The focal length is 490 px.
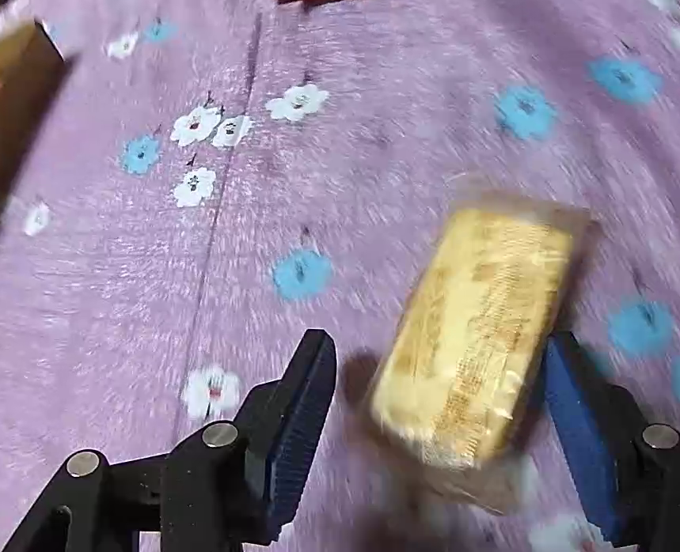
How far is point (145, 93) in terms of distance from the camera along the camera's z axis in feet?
0.737

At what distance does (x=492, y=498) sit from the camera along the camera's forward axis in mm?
110

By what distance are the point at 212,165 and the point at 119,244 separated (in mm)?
51

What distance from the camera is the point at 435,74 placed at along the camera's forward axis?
169mm

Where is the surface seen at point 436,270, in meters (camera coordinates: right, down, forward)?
(0.025, -0.001, 0.127)

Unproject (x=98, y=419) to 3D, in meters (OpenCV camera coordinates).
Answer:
(-0.089, 0.053, 0.157)

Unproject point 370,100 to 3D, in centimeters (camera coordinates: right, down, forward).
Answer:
(1.0, -6.6, 17.4)

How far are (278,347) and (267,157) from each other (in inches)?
2.89

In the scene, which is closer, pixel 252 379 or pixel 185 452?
pixel 185 452

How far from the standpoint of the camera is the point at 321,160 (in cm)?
17.0

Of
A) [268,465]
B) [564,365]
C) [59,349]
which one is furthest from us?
[59,349]

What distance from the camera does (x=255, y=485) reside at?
7.3cm

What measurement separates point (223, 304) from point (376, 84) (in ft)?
0.326

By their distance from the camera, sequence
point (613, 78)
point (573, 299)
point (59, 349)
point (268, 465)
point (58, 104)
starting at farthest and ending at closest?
point (58, 104) > point (59, 349) > point (613, 78) > point (573, 299) > point (268, 465)

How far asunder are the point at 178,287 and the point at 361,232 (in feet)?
0.226

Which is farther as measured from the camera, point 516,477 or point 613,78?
point 613,78

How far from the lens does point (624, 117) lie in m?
0.137

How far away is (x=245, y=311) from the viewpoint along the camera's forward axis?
0.509 ft

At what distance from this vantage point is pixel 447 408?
11.0 centimetres

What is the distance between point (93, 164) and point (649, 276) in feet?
0.780

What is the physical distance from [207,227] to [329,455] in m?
0.092

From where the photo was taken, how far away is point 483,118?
0.508 feet

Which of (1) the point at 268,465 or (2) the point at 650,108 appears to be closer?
(1) the point at 268,465
